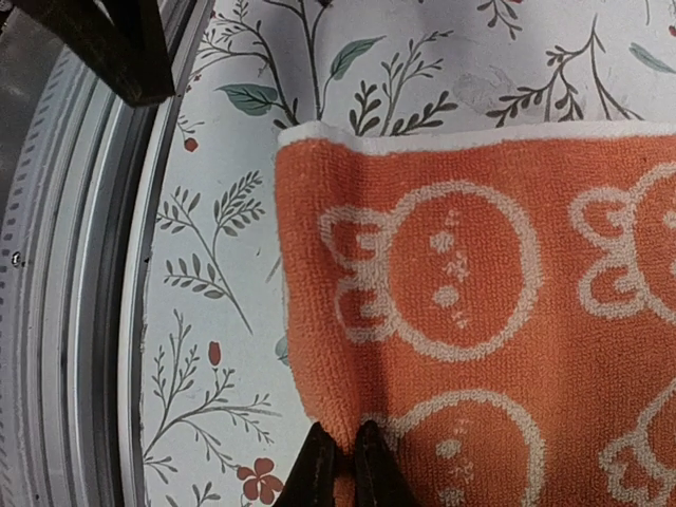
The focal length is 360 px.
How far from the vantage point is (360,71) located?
127 millimetres

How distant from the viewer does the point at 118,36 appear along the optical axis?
2.74 inches

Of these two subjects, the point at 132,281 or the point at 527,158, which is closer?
the point at 527,158

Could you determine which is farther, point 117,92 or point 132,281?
point 132,281

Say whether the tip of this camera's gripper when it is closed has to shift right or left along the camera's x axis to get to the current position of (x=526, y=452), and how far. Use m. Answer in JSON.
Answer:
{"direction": "right", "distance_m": 0.049}

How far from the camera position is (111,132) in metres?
0.16

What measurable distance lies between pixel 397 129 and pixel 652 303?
100mm

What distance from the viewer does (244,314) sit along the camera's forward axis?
120 mm

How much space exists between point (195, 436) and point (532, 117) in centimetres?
16.8

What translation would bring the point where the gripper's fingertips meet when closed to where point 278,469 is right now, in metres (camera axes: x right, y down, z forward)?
(-0.022, 0.022, 0.013)

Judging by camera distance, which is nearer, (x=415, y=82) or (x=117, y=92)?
(x=117, y=92)

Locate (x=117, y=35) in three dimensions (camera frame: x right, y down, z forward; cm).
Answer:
(-5.7, -5.6, 6.9)

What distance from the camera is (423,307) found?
9.4 centimetres

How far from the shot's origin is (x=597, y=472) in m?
0.07

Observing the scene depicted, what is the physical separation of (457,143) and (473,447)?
0.09 metres

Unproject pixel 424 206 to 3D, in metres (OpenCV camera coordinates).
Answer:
(0.024, -0.013, 0.100)

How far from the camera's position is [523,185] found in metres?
0.09

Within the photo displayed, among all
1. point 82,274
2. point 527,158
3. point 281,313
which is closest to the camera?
point 527,158

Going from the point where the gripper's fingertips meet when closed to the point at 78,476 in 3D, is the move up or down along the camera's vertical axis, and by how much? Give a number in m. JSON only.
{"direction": "down", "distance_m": 0.066}

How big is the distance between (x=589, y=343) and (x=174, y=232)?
0.15 meters

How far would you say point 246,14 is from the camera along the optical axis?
6.02 inches

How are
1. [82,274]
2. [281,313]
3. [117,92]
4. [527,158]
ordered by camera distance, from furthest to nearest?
[82,274] > [281,313] > [527,158] > [117,92]

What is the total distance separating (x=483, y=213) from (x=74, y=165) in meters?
0.21

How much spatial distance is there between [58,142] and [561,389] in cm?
28.1

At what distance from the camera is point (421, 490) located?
8.2cm

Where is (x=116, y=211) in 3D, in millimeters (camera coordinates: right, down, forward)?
(-121, -21, 169)

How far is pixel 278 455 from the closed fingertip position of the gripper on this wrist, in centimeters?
3.1
